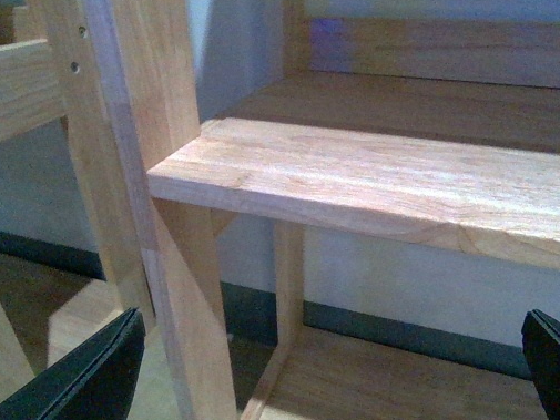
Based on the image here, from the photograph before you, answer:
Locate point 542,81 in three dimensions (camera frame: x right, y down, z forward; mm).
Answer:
(244, -120, 405)

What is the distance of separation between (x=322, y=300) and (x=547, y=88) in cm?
41.1

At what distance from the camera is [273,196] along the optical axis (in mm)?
238

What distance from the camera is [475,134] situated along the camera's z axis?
309mm

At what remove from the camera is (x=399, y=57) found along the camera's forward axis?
44.5cm

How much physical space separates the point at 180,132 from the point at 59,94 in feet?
1.066

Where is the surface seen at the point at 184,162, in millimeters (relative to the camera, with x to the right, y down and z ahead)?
(-59, -29, 276)

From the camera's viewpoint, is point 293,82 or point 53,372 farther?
point 293,82

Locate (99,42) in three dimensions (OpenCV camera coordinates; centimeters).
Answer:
(-9.3, -8.6, 23.2)

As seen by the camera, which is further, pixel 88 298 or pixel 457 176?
pixel 88 298

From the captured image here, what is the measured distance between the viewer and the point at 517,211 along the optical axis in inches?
8.44

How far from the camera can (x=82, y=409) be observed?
75mm

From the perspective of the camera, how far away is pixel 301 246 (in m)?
0.623

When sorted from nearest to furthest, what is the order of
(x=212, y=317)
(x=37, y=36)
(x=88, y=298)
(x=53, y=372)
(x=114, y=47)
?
(x=53, y=372), (x=114, y=47), (x=212, y=317), (x=37, y=36), (x=88, y=298)

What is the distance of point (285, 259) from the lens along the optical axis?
0.590 m

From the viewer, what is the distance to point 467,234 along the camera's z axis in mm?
206

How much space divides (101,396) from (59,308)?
30.00 inches

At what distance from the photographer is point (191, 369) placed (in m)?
0.355

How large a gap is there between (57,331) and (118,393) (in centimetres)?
71.3

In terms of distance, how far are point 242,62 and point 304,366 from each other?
41.8 centimetres

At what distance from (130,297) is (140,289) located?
0.020 metres

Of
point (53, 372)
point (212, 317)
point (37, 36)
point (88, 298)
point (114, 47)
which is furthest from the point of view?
point (88, 298)

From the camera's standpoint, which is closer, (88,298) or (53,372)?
(53,372)
